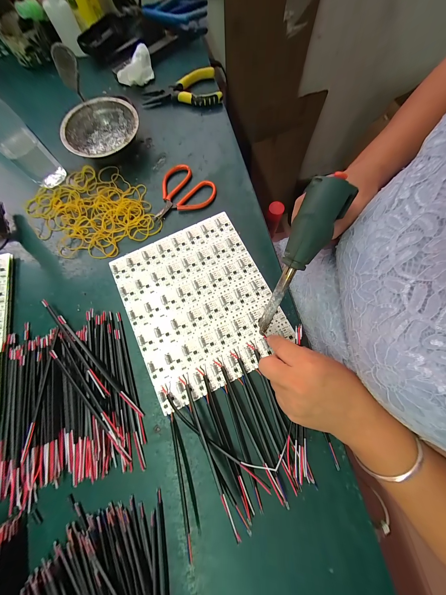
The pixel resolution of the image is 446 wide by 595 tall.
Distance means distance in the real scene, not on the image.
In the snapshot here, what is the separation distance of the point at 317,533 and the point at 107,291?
40.0 cm

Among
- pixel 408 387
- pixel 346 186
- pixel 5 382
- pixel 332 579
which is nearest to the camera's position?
pixel 408 387

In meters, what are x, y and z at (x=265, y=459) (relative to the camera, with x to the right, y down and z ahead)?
(0.051, 0.194, 0.236)

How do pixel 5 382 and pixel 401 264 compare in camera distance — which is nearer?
pixel 401 264

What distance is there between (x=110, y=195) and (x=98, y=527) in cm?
45.0

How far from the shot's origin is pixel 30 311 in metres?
0.293

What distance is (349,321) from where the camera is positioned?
0.659 feet

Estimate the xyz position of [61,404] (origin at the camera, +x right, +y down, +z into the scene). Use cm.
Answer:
(-21.0, 13.9, 25.6)

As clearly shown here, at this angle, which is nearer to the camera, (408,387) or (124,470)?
(408,387)

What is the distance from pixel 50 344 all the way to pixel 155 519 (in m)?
0.252

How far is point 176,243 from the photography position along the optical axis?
0.313 metres

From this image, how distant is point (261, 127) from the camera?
668 mm

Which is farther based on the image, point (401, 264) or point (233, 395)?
point (233, 395)

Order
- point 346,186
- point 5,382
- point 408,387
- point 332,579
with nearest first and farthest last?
point 408,387 < point 346,186 < point 332,579 < point 5,382

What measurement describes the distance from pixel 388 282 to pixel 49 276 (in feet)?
1.431

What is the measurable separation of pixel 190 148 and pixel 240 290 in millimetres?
278

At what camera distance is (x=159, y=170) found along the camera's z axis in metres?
0.350

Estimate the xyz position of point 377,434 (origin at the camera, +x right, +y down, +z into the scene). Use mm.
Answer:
(144, 128, 184)

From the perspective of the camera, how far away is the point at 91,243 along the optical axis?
31.5cm

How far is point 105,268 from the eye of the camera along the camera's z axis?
1.010ft

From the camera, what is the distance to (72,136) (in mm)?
338

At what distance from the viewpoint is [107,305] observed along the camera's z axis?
0.293 meters

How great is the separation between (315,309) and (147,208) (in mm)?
309
